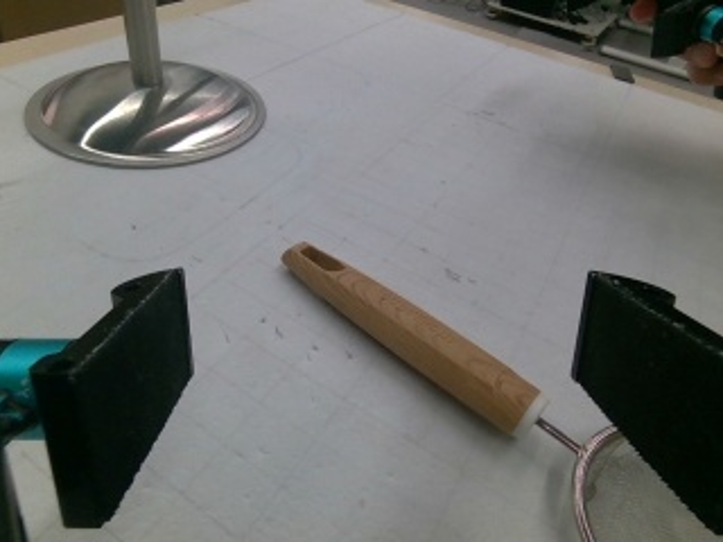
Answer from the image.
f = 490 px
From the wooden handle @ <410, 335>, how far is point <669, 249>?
195 mm

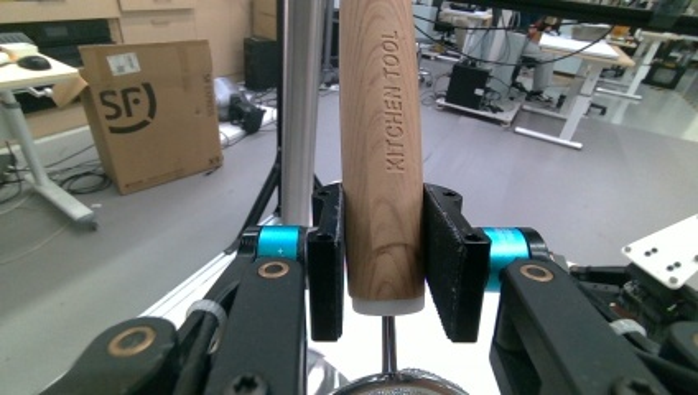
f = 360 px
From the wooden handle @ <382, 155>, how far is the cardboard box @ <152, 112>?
1852 mm

